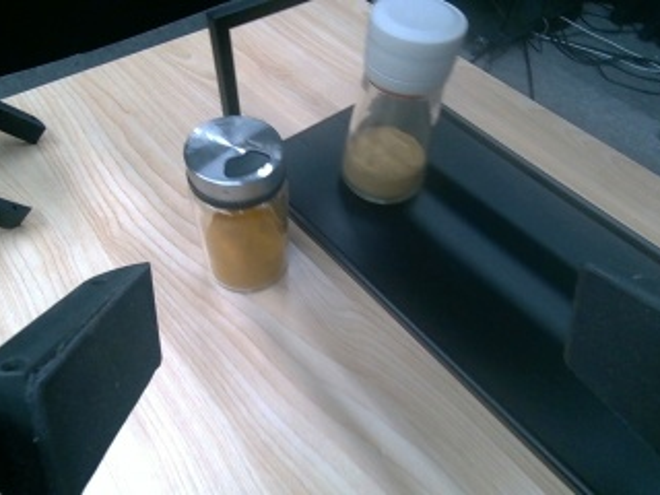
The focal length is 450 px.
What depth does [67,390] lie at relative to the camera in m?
0.060

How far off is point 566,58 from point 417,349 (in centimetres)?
197.2

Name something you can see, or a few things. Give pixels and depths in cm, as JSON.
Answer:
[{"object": "white-capped spice jar", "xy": [403, 95], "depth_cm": 30.8}]

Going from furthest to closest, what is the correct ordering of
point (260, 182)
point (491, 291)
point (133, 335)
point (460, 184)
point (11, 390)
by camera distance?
1. point (460, 184)
2. point (491, 291)
3. point (260, 182)
4. point (133, 335)
5. point (11, 390)

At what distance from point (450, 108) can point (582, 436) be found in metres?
0.318

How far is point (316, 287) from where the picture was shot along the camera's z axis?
31.4 cm

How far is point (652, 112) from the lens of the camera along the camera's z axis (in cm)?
165.6

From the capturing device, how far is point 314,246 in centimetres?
33.8

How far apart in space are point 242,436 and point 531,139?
37.4 centimetres

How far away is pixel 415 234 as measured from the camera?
13.75 inches

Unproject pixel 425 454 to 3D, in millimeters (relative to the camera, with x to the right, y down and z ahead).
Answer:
(54, 117, 254)

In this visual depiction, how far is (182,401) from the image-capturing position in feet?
0.850

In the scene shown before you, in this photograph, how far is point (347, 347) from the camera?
0.946 feet

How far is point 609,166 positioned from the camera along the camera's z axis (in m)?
0.425

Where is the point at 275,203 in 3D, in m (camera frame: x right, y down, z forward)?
(-0.033, -0.027, 0.268)

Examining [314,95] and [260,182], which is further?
[314,95]

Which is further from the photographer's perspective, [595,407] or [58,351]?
[595,407]

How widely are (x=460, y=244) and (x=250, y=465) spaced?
0.215 metres
